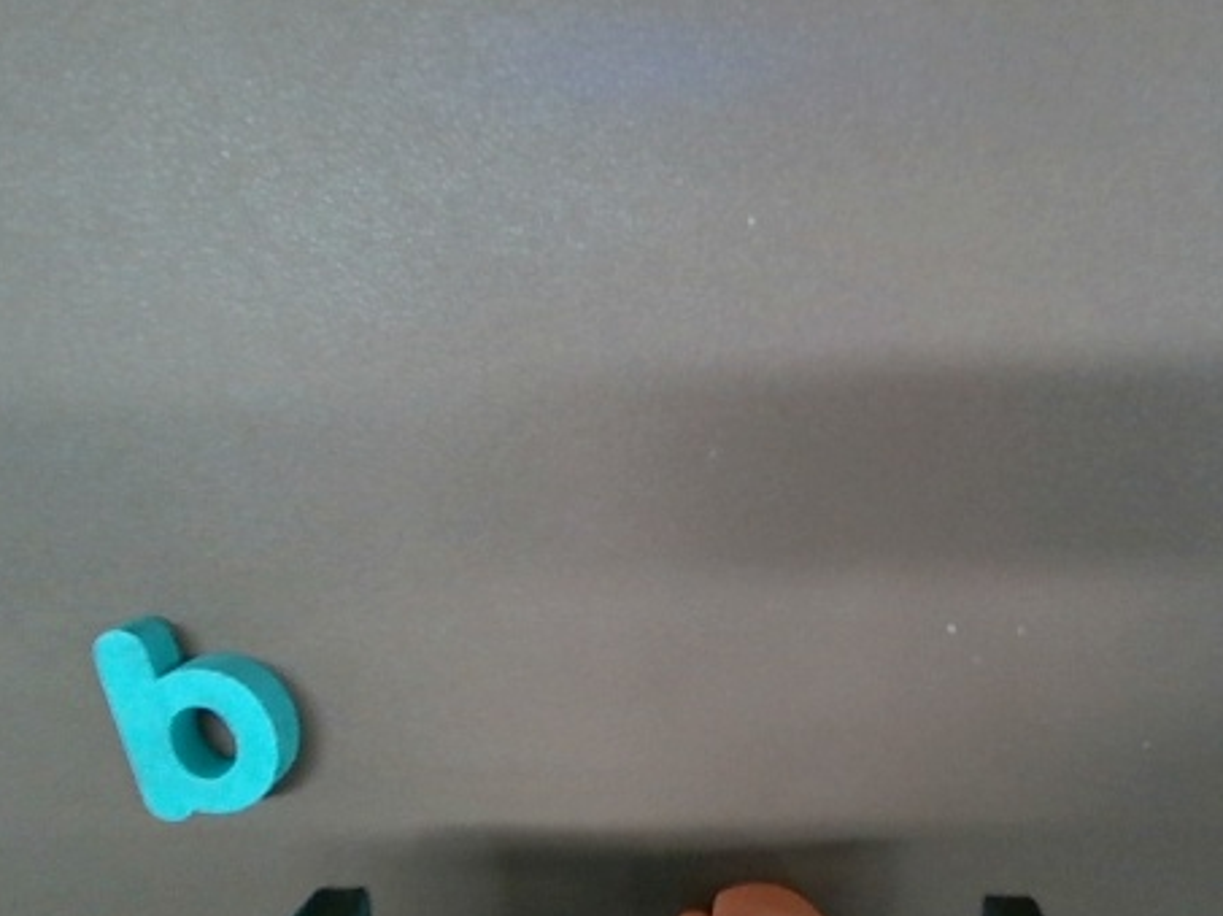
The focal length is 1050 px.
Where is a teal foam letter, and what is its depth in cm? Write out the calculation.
Location: (157, 690)
Edge pixels: (123, 738), (280, 681)
Apparent size = √((280 - 123)² + (738 - 681)²) = 167 px
Real size ≈ 2.5 cm
Depth = focal length × real size / apparent size = 1050 × 2.5 / 167 = 15.7 cm
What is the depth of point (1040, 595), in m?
0.159
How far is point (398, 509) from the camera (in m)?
0.160
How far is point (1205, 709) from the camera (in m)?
0.161
